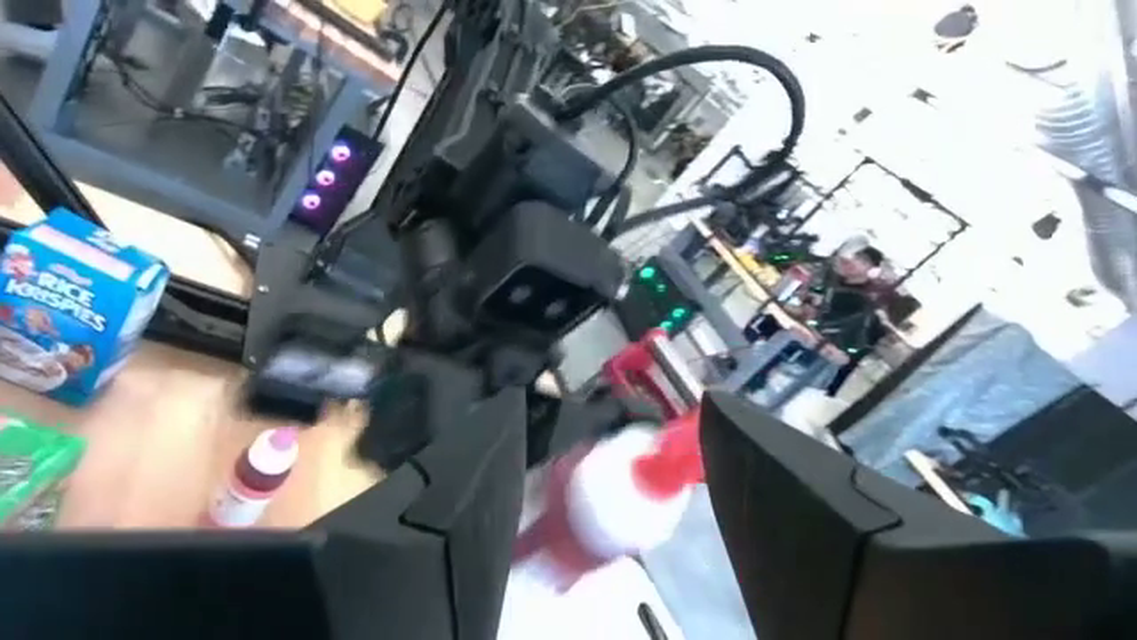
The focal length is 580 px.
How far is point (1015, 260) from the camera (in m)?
3.653
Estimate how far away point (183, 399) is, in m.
0.478
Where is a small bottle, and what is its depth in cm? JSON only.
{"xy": [267, 461], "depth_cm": 38.2}
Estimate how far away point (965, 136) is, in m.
3.794
